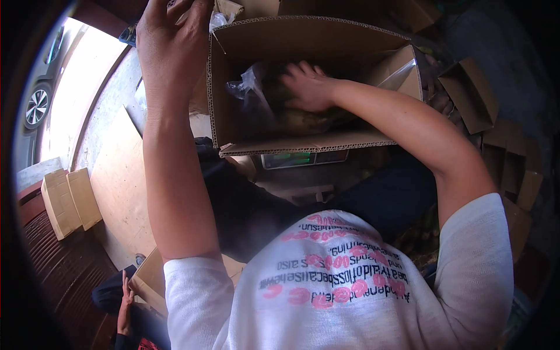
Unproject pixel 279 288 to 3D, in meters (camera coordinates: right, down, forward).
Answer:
(-0.016, 0.136, 0.183)

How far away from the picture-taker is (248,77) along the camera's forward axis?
0.629ft

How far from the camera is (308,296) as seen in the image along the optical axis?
0.17m

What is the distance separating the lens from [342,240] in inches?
9.56

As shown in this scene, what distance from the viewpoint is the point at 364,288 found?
6.28 inches

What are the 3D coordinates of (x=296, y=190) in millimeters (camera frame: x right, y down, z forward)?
(11, 61, 670)

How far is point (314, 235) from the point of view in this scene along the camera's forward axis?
0.27m

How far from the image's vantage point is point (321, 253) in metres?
0.23

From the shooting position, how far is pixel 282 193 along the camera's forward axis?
665mm

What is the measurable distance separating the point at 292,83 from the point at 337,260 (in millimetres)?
309

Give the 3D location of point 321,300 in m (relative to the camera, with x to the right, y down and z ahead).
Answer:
(0.034, 0.149, 0.172)

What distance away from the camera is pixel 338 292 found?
0.18 m

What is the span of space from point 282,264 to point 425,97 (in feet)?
2.75

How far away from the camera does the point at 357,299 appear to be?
15.9cm
